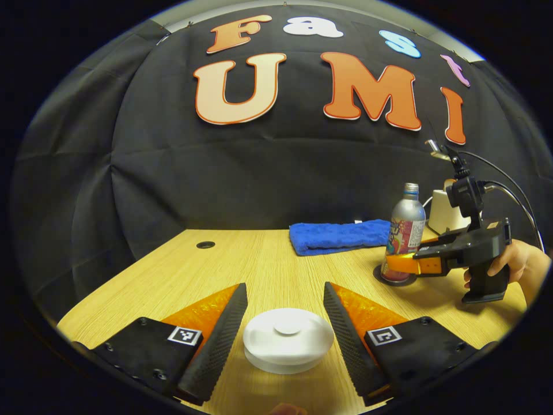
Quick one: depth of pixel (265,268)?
369 millimeters
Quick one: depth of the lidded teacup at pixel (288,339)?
104 millimeters
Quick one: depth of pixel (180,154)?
528 millimeters
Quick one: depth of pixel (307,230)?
504 millimeters
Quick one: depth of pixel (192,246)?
488 millimeters
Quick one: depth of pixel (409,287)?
237 millimeters
